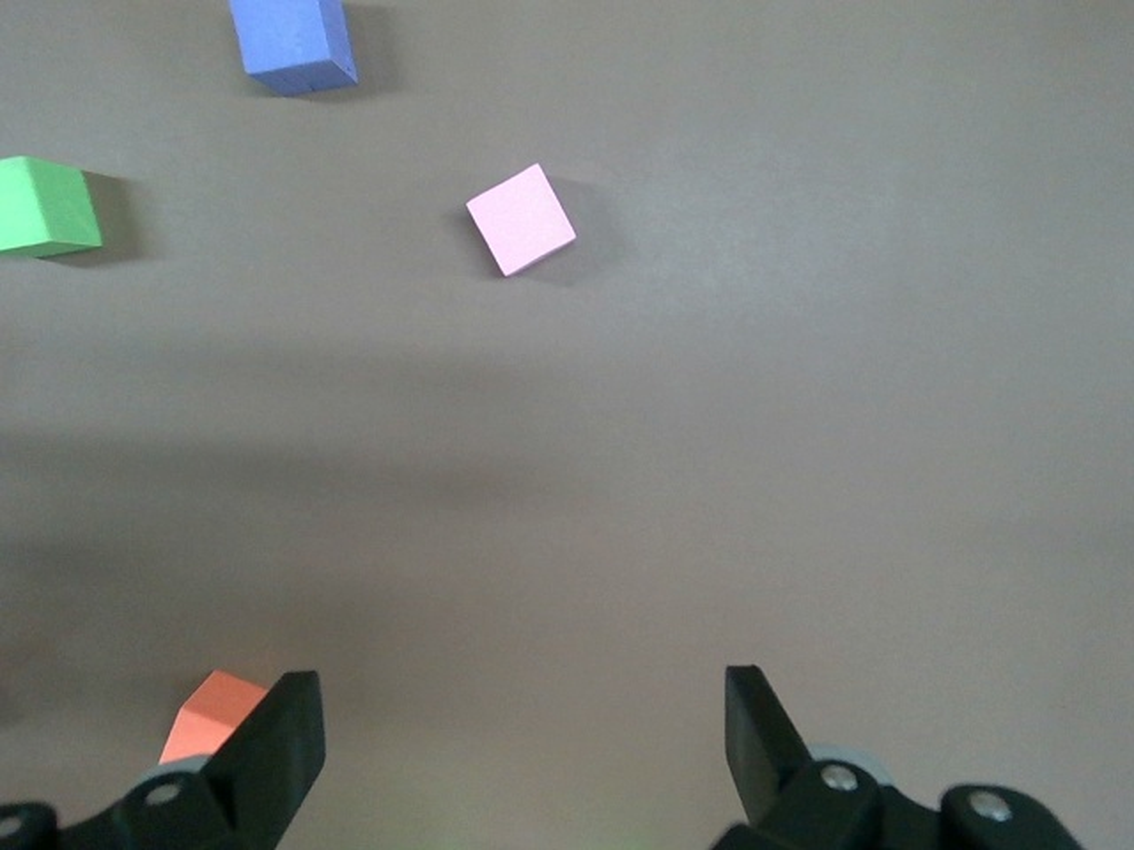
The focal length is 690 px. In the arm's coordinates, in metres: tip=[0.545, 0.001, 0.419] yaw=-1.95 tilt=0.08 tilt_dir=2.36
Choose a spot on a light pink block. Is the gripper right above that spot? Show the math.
Light pink block: pixel (521, 220)
Going straight down, the gripper lands at: (568, 405)
Error right in the image ≈ -0.031 m
Error up in the image ≈ 0.144 m
Image right, in the arm's axes = (cos(yaw), sin(yaw)) = (cos(-1.95), sin(-1.95)) = (-0.370, -0.929)
Image up, in the arm's axes = (-sin(yaw), cos(yaw)) = (0.929, -0.370)
Move = error right · image right + error up · image up = -0.031 · (-0.370, -0.929) + 0.144 · (0.929, -0.370) = (0.145, -0.024) m
New position = tip + move = (0.545, 0.001) + (0.145, -0.024) = (0.690, -0.023) m
Distance to move = √(0.145² + (-0.024)²) = 0.147 m
Lined up (within 0.02 m)? 0.147 ≥ 0.02, so no
